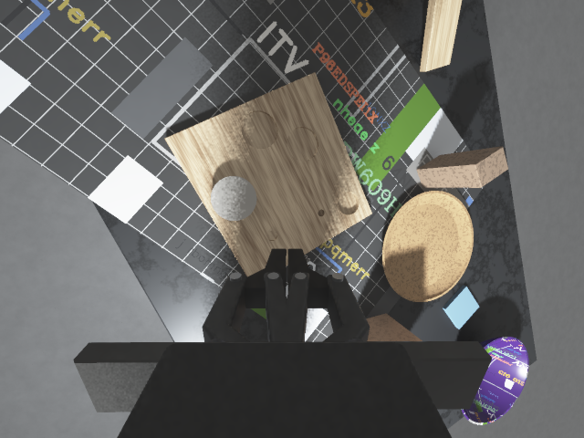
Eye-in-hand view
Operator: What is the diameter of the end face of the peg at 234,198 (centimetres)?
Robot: 5 cm.
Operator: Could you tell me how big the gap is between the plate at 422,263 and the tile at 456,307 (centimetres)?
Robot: 3 cm.
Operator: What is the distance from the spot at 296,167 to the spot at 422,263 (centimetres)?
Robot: 24 cm.
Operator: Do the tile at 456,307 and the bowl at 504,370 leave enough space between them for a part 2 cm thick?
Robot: Yes.
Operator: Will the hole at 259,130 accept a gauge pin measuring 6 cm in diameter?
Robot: No.
